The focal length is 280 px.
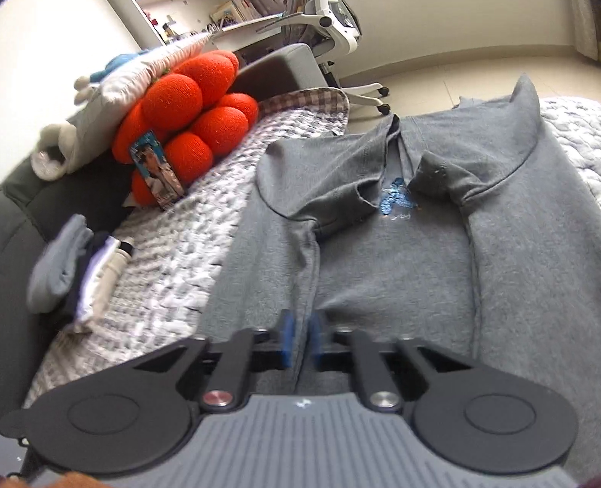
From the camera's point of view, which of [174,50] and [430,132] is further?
[174,50]

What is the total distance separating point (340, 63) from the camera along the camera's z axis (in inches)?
72.65

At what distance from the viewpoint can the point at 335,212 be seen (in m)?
0.206

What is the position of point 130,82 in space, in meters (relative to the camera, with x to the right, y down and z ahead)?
(-0.348, -0.334, 0.434)

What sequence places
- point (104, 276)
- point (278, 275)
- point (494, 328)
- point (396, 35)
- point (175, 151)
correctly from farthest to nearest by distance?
point (396, 35) → point (175, 151) → point (104, 276) → point (278, 275) → point (494, 328)

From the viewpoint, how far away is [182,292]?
0.844ft

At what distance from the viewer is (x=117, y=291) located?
0.403 meters

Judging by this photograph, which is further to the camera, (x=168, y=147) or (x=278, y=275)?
(x=168, y=147)

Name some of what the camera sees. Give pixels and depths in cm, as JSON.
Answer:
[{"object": "grey shirt", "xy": [391, 262], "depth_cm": 16.9}]

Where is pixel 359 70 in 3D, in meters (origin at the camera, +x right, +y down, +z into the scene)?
(0.444, -1.326, 1.841)

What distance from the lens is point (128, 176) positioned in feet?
2.222

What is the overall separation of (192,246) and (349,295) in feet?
0.712

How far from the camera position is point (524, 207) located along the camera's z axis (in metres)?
0.129

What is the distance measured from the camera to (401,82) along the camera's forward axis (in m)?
1.563

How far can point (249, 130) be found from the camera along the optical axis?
618 mm

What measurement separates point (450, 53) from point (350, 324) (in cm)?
217.0

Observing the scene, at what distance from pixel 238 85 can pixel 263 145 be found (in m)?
0.275

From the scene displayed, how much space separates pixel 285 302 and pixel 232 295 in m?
0.049
